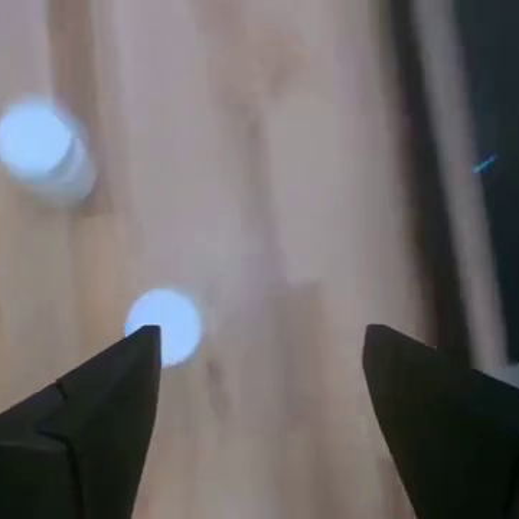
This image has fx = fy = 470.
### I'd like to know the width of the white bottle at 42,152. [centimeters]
Something like 4.3 cm.

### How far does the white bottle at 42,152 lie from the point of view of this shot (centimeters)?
The depth is 22.5 cm.

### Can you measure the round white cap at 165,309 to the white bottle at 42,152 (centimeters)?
Close to 9.5 cm.

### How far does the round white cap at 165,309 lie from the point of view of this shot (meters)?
I'd estimate 0.225 m.

